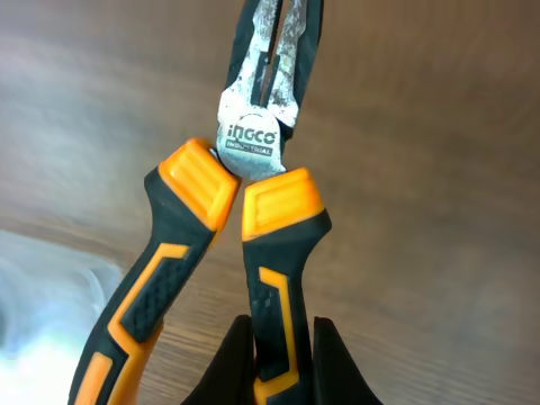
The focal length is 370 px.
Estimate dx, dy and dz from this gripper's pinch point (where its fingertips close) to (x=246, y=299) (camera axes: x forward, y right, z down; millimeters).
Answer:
(113, -17, 21)

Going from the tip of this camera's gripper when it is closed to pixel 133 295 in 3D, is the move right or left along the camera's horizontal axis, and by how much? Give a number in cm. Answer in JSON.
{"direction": "left", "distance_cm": 3.4}

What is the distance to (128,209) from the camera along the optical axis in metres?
0.216

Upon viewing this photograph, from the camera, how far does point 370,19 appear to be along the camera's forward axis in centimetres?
21.3

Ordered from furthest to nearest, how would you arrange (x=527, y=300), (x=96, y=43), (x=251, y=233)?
(x=96, y=43)
(x=527, y=300)
(x=251, y=233)

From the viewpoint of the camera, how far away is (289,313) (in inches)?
3.14

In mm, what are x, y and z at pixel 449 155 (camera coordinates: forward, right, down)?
(205, 103, -27)

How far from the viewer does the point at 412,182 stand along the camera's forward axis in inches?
8.11

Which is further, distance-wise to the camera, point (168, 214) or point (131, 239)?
point (131, 239)

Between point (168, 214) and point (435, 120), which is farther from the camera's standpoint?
point (435, 120)

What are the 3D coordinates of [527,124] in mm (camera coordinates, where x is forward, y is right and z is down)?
(203, 149, -45)

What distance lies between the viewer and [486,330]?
7.81 inches

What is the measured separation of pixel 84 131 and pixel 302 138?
0.129 m

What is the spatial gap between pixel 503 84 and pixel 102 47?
239 millimetres

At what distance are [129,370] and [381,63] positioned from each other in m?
0.200

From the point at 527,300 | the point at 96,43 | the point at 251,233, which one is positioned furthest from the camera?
the point at 96,43

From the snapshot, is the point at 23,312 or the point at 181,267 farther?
the point at 23,312

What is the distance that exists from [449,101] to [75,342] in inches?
10.10

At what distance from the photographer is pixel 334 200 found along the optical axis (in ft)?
0.683

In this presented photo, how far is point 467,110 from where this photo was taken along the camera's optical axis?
0.206 m

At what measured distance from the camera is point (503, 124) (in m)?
0.204

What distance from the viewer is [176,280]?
84 mm

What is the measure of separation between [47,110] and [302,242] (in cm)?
21.0

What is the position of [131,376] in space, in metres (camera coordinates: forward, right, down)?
(0.088, -0.033, 0.041)

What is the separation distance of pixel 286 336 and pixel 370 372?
0.485 ft

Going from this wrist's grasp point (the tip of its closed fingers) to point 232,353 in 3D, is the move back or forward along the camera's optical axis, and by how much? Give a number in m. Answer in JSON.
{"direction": "back", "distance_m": 0.023}

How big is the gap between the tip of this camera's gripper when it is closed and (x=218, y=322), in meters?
0.123
